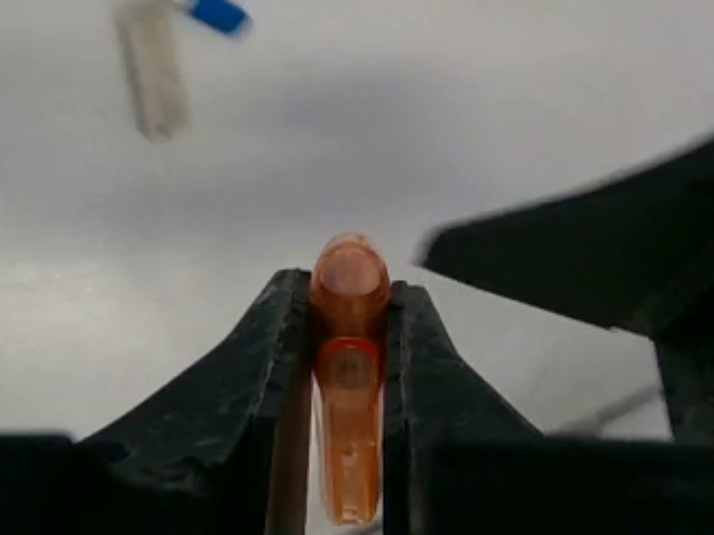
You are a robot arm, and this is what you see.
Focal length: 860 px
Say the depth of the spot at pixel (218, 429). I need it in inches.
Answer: around 3.3 in
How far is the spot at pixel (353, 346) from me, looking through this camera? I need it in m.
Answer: around 0.130 m
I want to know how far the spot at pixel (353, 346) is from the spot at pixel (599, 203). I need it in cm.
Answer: around 10.8 cm
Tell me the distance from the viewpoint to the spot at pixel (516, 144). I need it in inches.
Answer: around 22.1 in
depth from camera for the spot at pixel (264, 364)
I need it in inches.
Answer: around 4.0 in
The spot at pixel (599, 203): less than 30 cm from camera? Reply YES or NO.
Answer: YES
